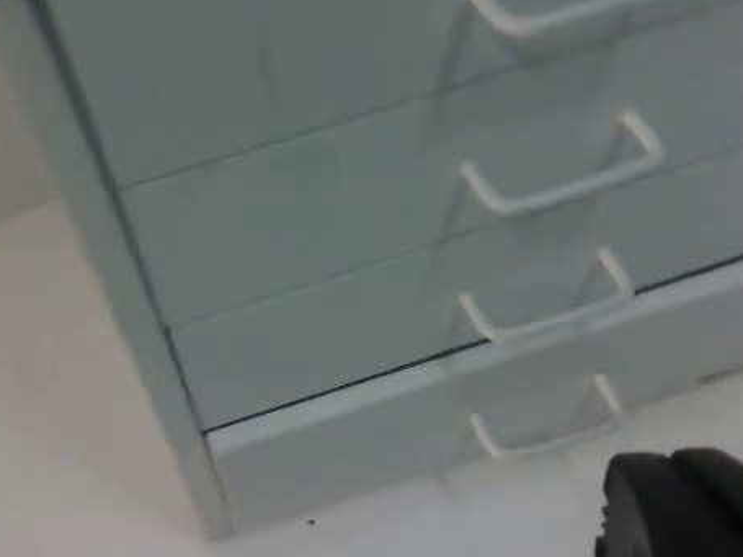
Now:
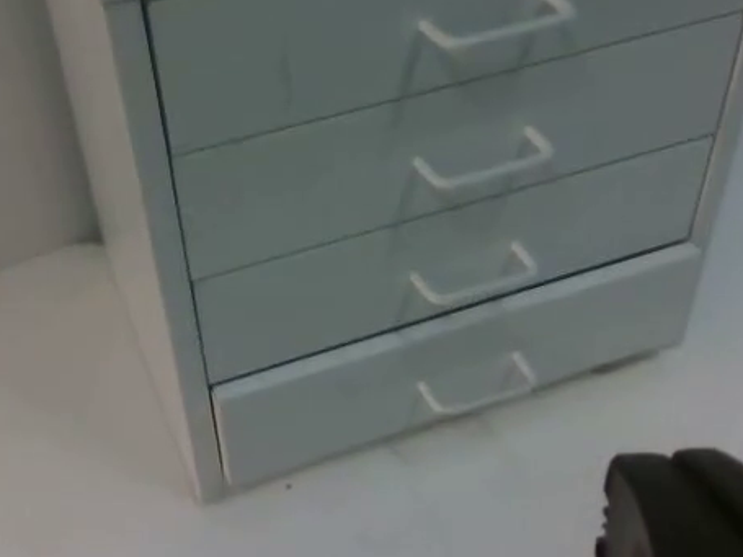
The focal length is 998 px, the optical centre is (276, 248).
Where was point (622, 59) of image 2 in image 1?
out of view
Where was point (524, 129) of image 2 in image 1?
[622, 115]
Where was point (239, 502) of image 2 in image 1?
[251, 544]
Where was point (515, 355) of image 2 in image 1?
[597, 378]
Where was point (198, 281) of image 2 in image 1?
[175, 327]
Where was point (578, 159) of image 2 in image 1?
[697, 145]
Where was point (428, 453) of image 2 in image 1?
[485, 485]
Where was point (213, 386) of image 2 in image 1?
[207, 432]
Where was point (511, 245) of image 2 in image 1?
[598, 254]
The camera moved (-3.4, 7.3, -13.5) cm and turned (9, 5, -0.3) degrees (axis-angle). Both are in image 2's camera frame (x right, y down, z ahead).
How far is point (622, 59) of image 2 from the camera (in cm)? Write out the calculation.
Match in image 1: out of view, so can't triangulate
Estimated depth: about 51.8 cm
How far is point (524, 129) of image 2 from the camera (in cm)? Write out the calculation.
Match in image 1: (622, 115)
Lens distortion: small
Corrected for the turn = (622, 115) rotated by (-9, -5, 0.3) degrees = (525, 276)
Disparity in y = 276 - 129 = 147 px
Pixels from centre = 276 - 248 = 28 px
Depth = (focal length * move down - pixels from centre * move ahead) / disparity = (998 * 7.3 - 28 * (-13.5)) / 147 = (7285.4 - (-378)) / 147 = 7663.4 / 147 = 52.1 cm
